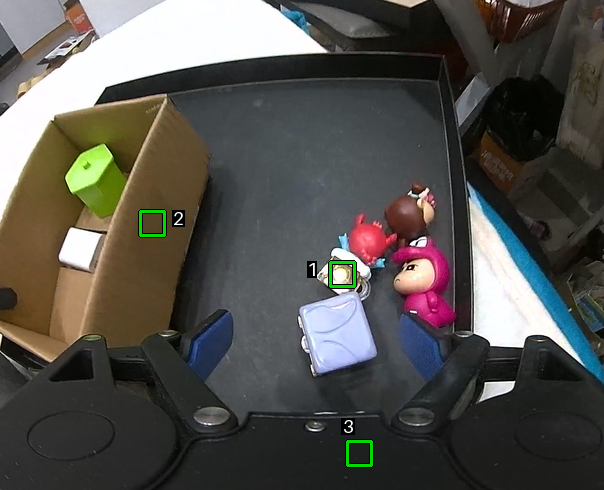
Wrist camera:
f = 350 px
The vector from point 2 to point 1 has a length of 0.14 meters.
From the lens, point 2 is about 0.23 meters away.
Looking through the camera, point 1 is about 0.25 meters away.
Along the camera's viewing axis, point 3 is 0.05 meters out.
